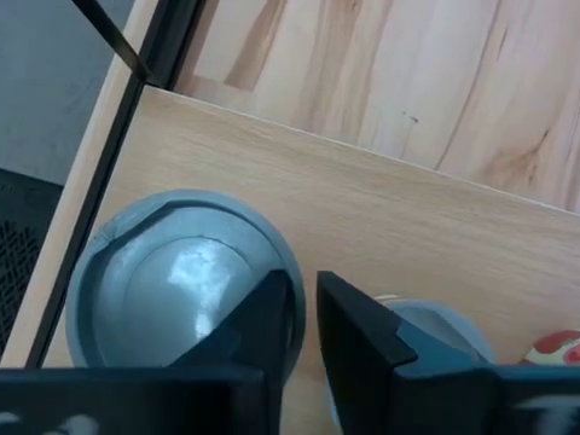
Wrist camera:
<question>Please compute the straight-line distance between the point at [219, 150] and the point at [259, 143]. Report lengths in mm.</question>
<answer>around 19 mm</answer>
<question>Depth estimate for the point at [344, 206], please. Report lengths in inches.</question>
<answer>around 7.2 in</answer>
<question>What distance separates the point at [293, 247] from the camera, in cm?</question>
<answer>around 18.2 cm</answer>
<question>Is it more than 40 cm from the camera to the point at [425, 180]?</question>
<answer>no</answer>
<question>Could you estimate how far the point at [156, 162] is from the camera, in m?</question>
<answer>around 0.186 m</answer>
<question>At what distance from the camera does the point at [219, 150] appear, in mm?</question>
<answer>around 187 mm</answer>
